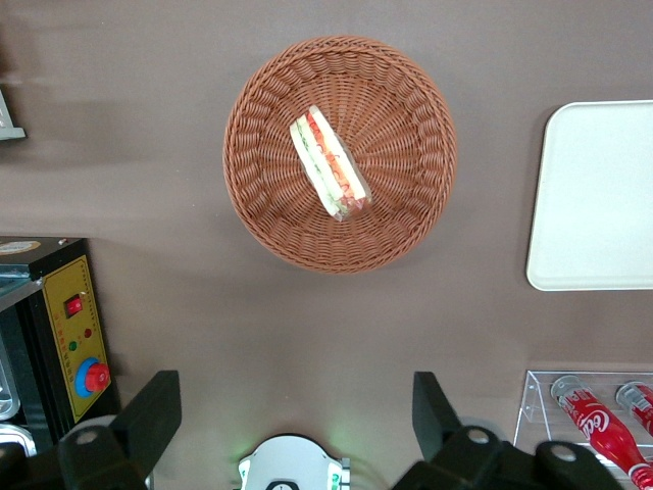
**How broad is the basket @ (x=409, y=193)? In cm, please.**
29 cm

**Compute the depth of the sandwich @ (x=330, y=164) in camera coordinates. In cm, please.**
46 cm

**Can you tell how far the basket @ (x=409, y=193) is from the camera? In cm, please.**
55 cm

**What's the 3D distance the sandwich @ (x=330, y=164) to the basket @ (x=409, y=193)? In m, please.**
0.14 m

